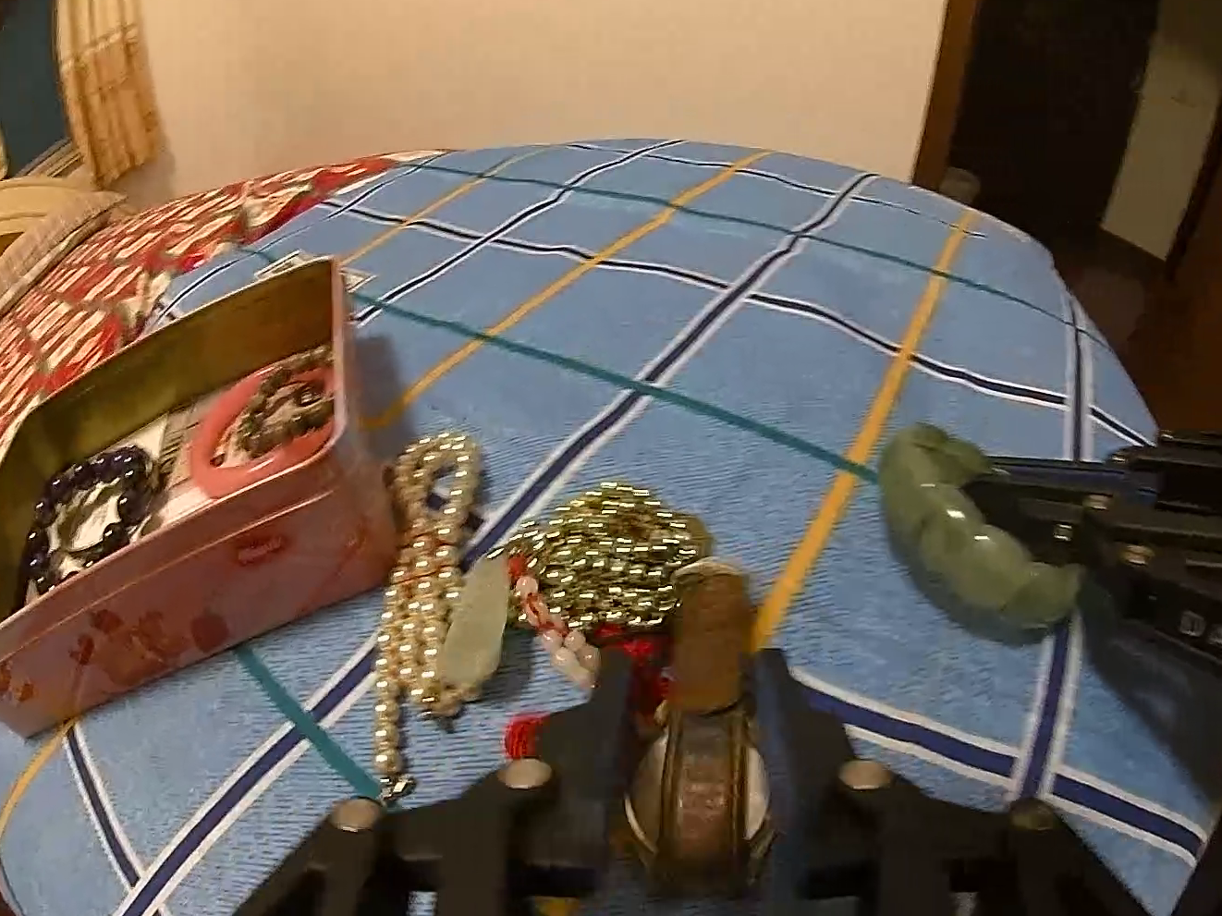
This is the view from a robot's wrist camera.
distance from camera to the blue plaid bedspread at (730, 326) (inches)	9
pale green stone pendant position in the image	(475, 632)
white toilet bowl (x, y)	not in the image
